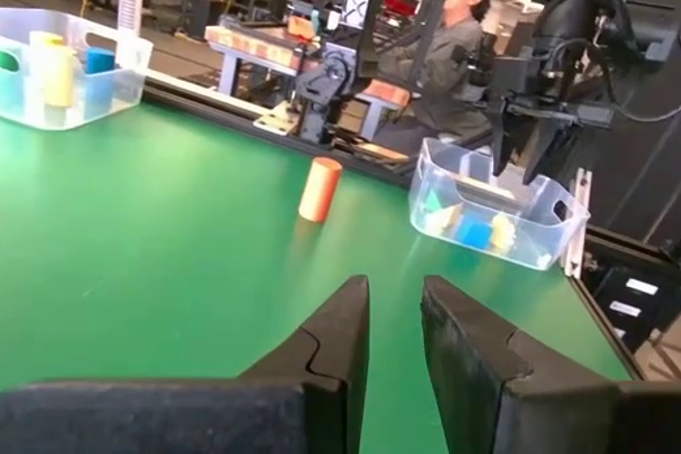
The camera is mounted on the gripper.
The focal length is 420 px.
Operator: Should someone who says the orange cylinder seen at (326, 168) appears left of the gripper in the wrist camera view be corrected?
Robot: No.
Operator: If this photo were turned upside down, would the orange cylinder seen at (326, 168) show up to the right or left of the blue block seen at (475, 231)?
Robot: Right.
